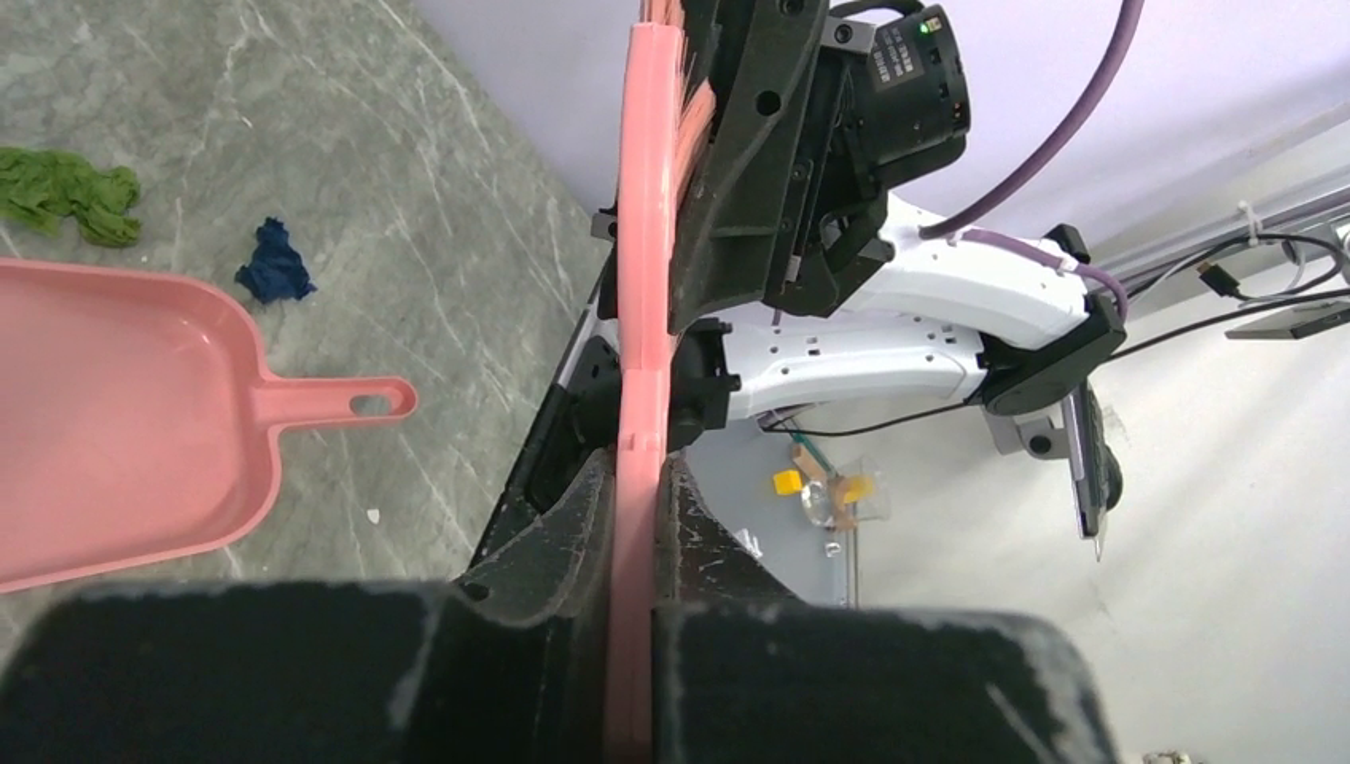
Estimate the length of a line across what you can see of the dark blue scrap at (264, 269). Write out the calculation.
Real size ≈ 3.7 cm
Opposite edges: (238, 283), (297, 252)
Size in the image = √((297 - 238)² + (283 - 252)²) = 67 px
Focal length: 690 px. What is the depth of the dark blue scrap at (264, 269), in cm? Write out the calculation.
Depth = focal length · real size / size in the image = 690 · 3.7 / 67 = 38.1 cm
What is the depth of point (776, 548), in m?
0.807
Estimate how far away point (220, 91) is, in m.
0.427
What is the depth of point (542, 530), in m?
0.098
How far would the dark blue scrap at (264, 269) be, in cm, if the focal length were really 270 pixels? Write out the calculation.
Depth = focal length · real size / size in the image = 270 · 3.7 / 67 = 14.9 cm
